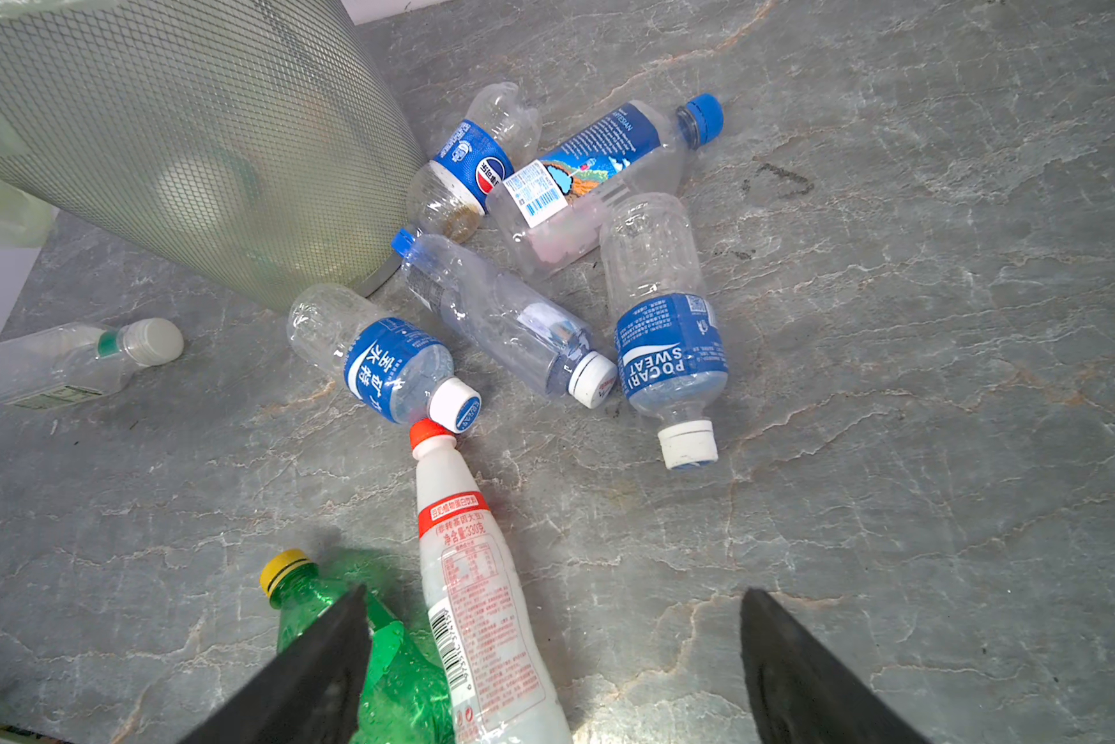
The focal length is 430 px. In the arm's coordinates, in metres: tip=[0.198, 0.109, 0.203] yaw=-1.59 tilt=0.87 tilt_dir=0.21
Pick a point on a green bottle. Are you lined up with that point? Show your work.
Green bottle: at (403, 736)
Spot straight below the gripper: (630, 570)
Offset right in the picture ≈ -0.118 m
Offset up in the picture ≈ -0.072 m
Picture right, in the arm's axes = (cos(yaw), sin(yaw)) = (cos(-1.59), sin(-1.59)) = (-0.019, -1.000)
Picture up, in the arm's axes = (-sin(yaw), cos(yaw)) = (1.000, -0.019)
Move = offset right * picture right + offset up * picture up = -0.118 * (-0.019, -1.000) + (-0.072) * (1.000, -0.019) = (-0.070, 0.119) m
Goal = tip + move = (0.198, 0.109) + (-0.070, 0.119) = (0.128, 0.228) m
Distance to move = sqrt((-0.070)^2 + 0.119^2) = 0.138 m
Lined up (within 0.02 m)? 0.138 >= 0.02, so no
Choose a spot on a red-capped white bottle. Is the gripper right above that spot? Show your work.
Red-capped white bottle: at (510, 723)
Spot straight below the gripper: (630, 570)
Offset right in the picture ≈ -0.057 m
Offset up in the picture ≈ -0.061 m
Picture right, in the arm's axes = (cos(yaw), sin(yaw)) = (cos(-1.59), sin(-1.59)) = (-0.019, -1.000)
Picture up, in the arm's axes = (-sin(yaw), cos(yaw)) = (1.000, -0.019)
Move = offset right * picture right + offset up * picture up = -0.057 * (-0.019, -1.000) + (-0.061) * (1.000, -0.019) = (-0.060, 0.058) m
Goal = tip + move = (0.198, 0.109) + (-0.060, 0.058) = (0.138, 0.167) m
Distance to move = sqrt((-0.060)^2 + 0.058^2) = 0.083 m
Lined up (within 0.02 m)? 0.083 >= 0.02, so no
